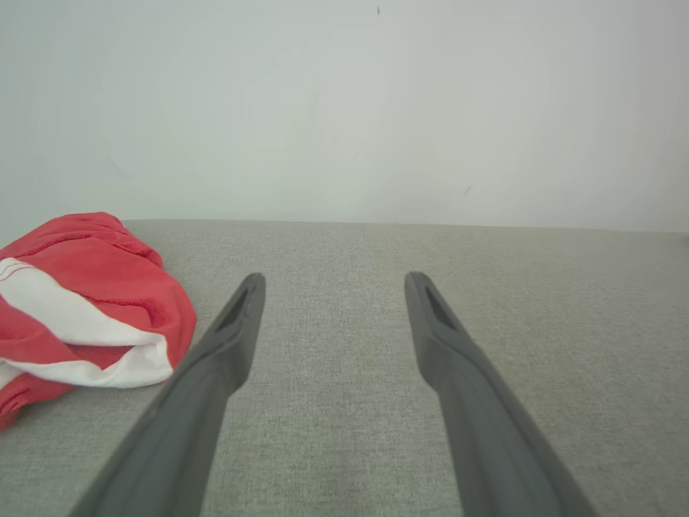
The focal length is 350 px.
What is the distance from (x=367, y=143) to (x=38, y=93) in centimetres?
50.8

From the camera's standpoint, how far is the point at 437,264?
0.35 metres

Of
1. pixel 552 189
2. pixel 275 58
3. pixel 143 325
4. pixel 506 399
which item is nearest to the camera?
pixel 506 399

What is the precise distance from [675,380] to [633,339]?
39mm

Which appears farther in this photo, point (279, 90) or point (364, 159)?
point (364, 159)

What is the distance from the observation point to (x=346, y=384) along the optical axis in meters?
0.21

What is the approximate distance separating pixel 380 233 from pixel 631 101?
20.37 inches

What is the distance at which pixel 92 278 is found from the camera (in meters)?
0.25

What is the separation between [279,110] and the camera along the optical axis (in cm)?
53.8

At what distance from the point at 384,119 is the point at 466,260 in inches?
11.99

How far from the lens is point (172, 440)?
0.06 m

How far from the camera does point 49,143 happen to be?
1.721 feet

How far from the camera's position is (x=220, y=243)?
370 mm

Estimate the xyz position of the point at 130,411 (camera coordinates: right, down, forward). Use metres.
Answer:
(-0.124, 0.089, 0.190)

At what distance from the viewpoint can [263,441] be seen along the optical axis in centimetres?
18.2

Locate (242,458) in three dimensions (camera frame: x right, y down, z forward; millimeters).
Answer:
(-53, 105, 173)

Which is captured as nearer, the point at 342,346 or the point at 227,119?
the point at 342,346

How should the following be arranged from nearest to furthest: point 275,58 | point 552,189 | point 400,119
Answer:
point 275,58
point 400,119
point 552,189

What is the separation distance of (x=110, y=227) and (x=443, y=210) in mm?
515

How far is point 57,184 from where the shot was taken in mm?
554

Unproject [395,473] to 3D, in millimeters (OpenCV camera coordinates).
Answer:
(26, 111, 173)

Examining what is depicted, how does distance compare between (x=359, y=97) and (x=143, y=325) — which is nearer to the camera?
(x=143, y=325)

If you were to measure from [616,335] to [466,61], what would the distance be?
0.44m
